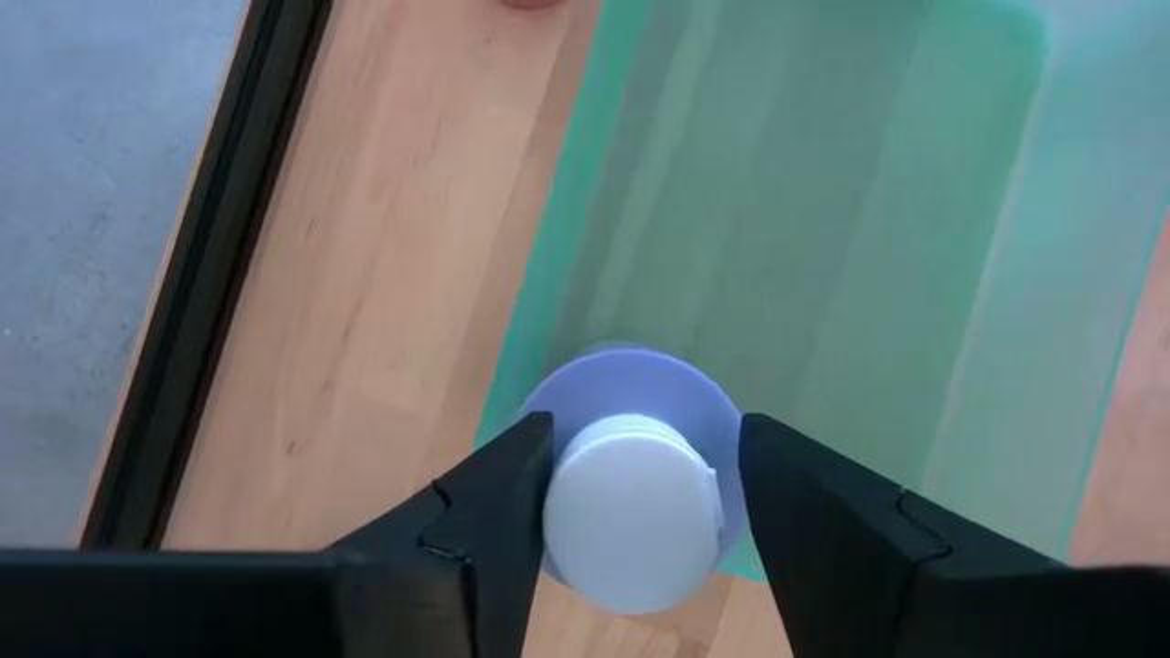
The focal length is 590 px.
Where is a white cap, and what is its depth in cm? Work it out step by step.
Position in the image: (631, 503)
Opposite edges: (547, 493), (717, 536)
Size in pixels = sqrt((717 - 547)^2 + (536 - 493)^2) = 175 px
Physical size: about 2.7 cm
Distance = focal length * physical size / size in pixels = 590 * 2.7 / 175 = 9.1 cm
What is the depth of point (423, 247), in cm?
25.3
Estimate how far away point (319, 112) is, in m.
0.253
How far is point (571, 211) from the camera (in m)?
0.250
